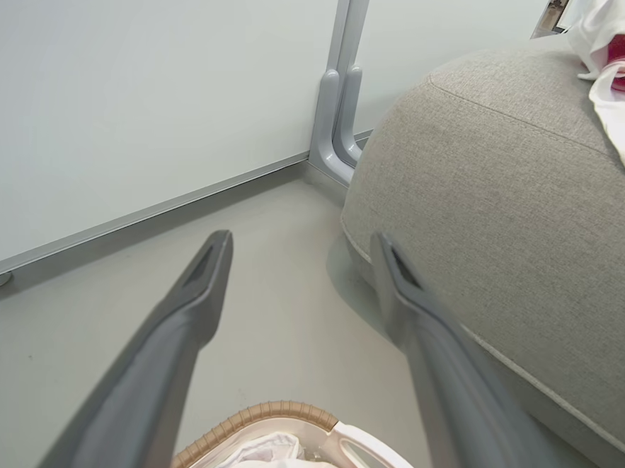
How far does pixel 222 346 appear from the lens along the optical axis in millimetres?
436

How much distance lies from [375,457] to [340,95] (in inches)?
22.97

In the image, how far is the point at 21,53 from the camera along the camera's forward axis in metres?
0.283

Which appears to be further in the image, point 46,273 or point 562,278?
point 46,273

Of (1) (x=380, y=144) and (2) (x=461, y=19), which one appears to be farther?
(2) (x=461, y=19)

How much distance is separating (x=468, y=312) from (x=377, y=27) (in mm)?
520

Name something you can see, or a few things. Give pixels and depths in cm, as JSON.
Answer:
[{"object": "grey post", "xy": [337, 87], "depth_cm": 61.0}, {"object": "seat", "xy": [545, 227], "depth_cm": 29.3}]

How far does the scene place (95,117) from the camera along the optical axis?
0.364 meters

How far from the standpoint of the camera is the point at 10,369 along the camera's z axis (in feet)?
1.195

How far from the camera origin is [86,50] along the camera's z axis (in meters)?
0.320

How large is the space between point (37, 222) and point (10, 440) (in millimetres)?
232

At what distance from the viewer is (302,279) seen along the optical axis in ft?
1.769

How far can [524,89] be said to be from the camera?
319mm

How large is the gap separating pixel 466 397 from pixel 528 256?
29.1 centimetres

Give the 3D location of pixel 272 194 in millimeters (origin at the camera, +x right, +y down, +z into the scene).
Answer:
(-80, -80, 683)

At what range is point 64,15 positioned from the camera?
0.291m

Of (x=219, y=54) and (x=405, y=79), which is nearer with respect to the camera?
(x=219, y=54)

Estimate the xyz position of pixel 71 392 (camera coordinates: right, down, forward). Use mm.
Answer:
(-265, 175, 363)
